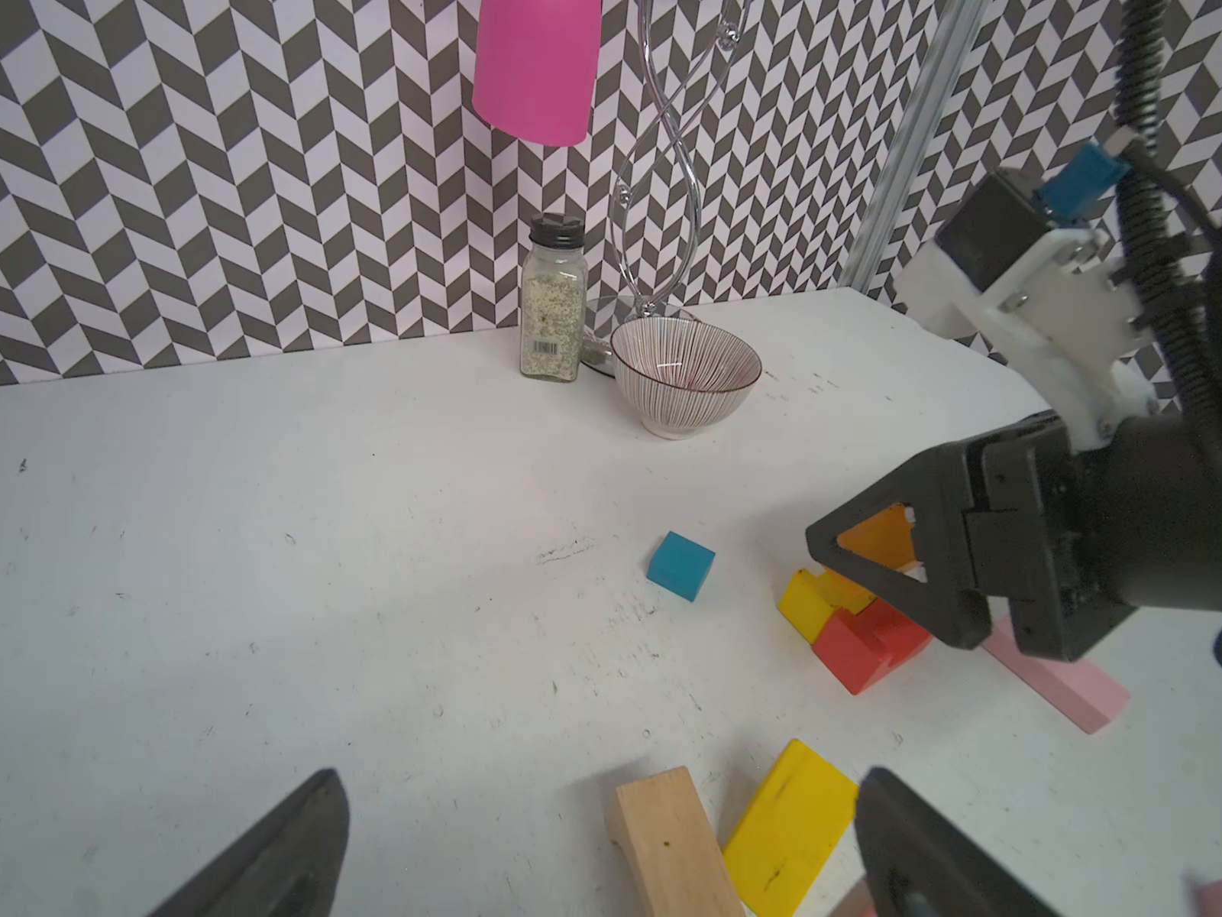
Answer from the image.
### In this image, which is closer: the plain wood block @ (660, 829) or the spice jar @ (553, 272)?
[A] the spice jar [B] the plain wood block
[B]

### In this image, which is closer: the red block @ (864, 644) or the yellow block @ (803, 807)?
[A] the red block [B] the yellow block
[B]

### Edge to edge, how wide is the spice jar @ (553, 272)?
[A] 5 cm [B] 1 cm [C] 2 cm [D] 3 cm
[A]

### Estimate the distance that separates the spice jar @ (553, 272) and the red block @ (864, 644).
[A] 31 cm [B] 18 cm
[A]

